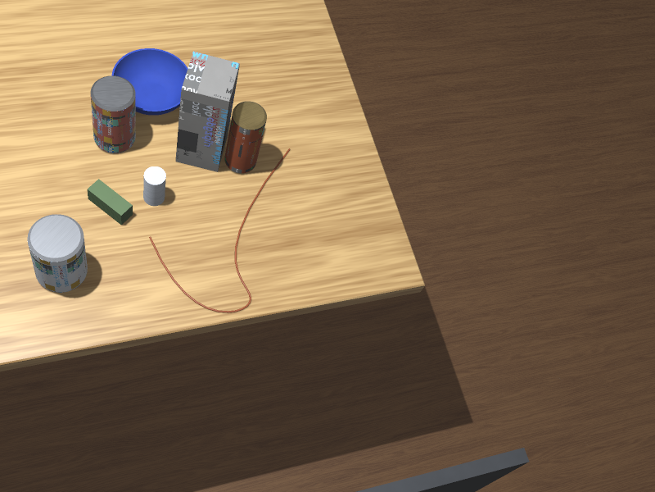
- how far away is the block at (110, 202) from the camera in this shot
- 1.27 m
- depth of point (56, 457) relative to the can at (58, 252), how much more
- 0.67 m
- For this image, is point (491, 192) less than 5 m away from the camera? True or false?
- true
- From the camera, how far is point (163, 104)?
- 1.40 m
- How far away from the viewer does point (484, 359) sit?
- 2.12 m
- Now determine: point (552, 257) or point (354, 136), which is farther from the camera?
- point (552, 257)
